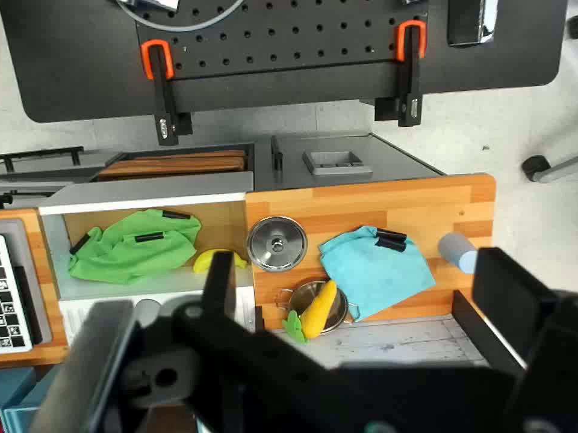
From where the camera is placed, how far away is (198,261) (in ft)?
2.721

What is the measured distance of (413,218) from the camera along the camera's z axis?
73.2 centimetres

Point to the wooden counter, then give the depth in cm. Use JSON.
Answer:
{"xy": [427, 202], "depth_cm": 72.3}

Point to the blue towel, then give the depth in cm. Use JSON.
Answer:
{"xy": [378, 270], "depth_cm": 73.2}

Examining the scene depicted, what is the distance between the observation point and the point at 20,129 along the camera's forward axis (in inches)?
48.14

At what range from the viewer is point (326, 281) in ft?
2.499

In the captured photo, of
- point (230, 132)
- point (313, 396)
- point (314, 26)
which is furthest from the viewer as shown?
point (230, 132)

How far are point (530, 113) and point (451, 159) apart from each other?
0.244m

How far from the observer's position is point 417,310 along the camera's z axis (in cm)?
77.2

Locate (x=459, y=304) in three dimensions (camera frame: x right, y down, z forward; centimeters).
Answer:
(28.4, 14.6, 74.0)

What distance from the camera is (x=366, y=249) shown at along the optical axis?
726 millimetres

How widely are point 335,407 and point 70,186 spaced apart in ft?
2.961

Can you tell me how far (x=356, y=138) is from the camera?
1.207 m

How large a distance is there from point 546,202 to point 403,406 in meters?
1.464

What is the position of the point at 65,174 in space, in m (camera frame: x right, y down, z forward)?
(-0.527, -0.099, 1.034)

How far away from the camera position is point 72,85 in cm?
69.0

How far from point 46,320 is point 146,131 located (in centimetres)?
65.0

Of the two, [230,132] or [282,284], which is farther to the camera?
[230,132]
